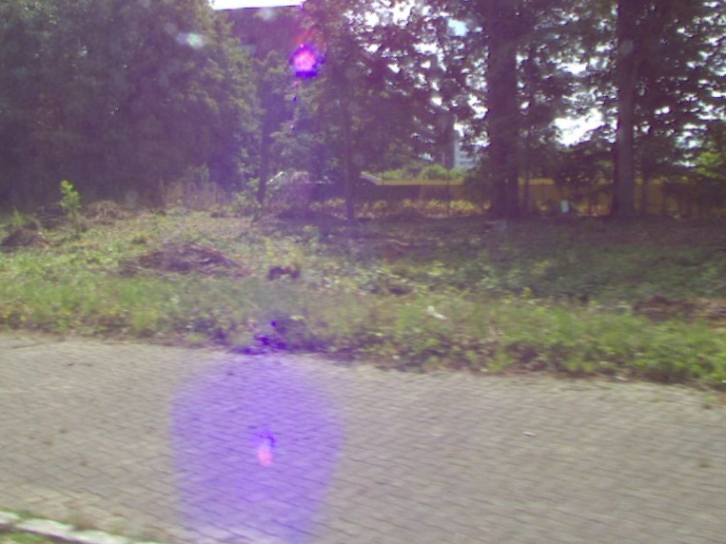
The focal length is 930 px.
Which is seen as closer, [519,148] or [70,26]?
[519,148]

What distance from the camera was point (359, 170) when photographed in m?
40.4

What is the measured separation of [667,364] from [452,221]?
95.9 feet

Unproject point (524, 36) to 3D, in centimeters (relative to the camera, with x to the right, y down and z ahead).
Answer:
(587, -831, 3437)

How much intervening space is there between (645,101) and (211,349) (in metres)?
30.8

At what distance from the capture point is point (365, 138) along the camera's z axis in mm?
41620

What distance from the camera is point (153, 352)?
29.3ft

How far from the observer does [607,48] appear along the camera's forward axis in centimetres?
4391

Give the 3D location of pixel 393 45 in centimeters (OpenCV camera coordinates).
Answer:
(139, -1018, 4322)

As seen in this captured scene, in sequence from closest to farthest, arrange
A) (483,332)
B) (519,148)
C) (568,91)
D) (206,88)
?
(483,332)
(568,91)
(519,148)
(206,88)

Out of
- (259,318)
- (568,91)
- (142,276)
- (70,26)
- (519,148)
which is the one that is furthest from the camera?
(70,26)

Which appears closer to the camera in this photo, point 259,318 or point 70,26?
point 259,318

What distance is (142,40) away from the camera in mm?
53193

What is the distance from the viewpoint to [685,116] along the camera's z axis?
34.8 meters

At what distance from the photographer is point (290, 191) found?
41981 millimetres

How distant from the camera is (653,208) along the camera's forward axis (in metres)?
41.3

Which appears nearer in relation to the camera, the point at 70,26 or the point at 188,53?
the point at 70,26

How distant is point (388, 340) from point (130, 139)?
46294mm

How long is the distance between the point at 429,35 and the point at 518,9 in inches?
444

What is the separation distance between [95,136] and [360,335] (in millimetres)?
51970

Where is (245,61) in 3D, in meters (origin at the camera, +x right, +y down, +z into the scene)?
(-9.72, -16.82, 75.82)

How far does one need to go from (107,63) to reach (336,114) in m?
16.6

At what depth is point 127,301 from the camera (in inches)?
421
